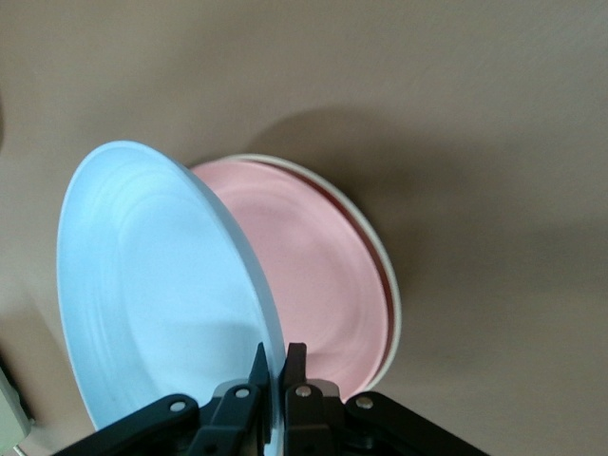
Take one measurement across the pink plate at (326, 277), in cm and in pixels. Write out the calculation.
Real size ≈ 17.1 cm
Edges: (254, 156), (376, 380)
Size in pixels = √((376 - 254)² + (380 - 156)²) = 255 px
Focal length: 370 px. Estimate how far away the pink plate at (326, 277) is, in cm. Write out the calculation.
Distance from the camera = focal length · real size / size in pixels = 370 · 17.1 / 255 = 24.8 cm
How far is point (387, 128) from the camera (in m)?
0.218
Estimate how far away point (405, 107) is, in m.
0.210
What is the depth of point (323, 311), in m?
0.248
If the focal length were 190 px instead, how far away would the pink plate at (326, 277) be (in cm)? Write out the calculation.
Distance from the camera = focal length · real size / size in pixels = 190 · 17.1 / 255 = 12.7 cm
